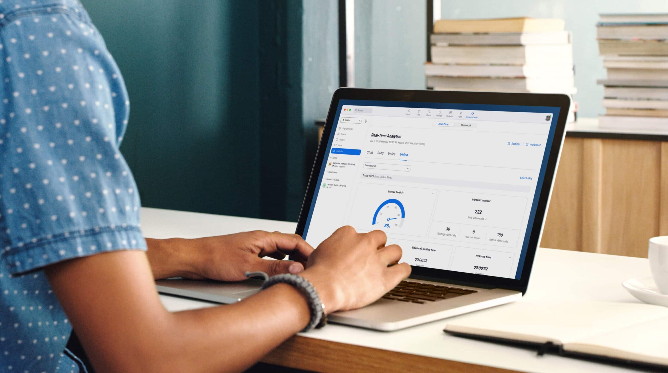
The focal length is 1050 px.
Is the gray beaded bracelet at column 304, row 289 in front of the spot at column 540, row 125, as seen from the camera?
Yes.
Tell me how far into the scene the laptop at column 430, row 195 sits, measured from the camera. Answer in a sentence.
Looking through the camera, the laptop at column 430, row 195 is about 115.1 cm away.
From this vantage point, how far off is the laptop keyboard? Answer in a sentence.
The camera's distance to the laptop keyboard comes out to 107.7 cm.
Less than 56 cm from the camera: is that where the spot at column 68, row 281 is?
No.
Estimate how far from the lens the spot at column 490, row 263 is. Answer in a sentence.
The z-distance from the camera to the spot at column 490, row 263 is 110.0 cm.
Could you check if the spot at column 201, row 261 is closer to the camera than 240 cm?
Yes.
